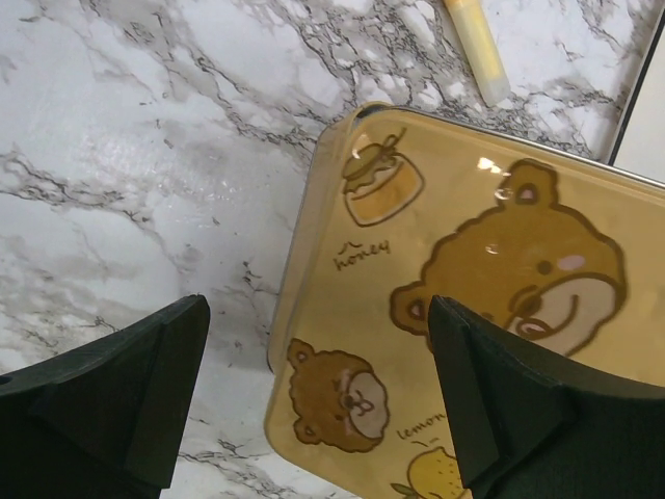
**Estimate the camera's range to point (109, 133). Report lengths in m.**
Approximately 0.234m.

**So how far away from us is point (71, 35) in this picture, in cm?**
22.4cm.

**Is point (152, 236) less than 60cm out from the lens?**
Yes

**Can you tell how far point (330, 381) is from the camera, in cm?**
It's 18.6cm away.

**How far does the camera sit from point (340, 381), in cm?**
The camera is 18.5cm from point (340, 381).

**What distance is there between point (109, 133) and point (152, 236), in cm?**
About 6.3cm.

